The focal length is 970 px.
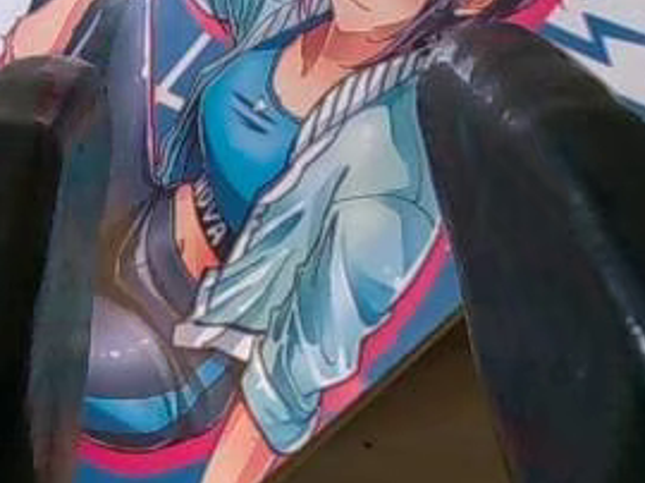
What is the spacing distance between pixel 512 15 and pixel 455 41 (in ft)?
0.208

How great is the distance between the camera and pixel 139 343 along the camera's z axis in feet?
0.652

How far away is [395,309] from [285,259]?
23mm

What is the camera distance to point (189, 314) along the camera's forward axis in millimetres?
193

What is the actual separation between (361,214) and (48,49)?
0.088m

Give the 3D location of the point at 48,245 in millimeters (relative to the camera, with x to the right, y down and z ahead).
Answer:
(-19, 0, 66)

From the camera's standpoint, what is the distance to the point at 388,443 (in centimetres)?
20.1

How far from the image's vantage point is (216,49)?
190 mm

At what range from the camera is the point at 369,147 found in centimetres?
17.5

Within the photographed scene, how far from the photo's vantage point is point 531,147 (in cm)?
7.5

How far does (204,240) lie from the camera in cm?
19.1

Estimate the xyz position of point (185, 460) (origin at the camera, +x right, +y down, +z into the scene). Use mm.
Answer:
(-27, 42, 192)

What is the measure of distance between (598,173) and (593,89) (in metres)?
0.014

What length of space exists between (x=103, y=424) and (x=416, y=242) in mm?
78

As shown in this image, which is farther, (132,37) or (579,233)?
(132,37)

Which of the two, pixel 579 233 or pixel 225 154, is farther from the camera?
pixel 225 154

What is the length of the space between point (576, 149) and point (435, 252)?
99mm

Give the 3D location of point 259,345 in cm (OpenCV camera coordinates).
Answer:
(-1.3, 1.9, 18.4)

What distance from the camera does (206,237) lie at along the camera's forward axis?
191mm

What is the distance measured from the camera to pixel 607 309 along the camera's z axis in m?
0.065
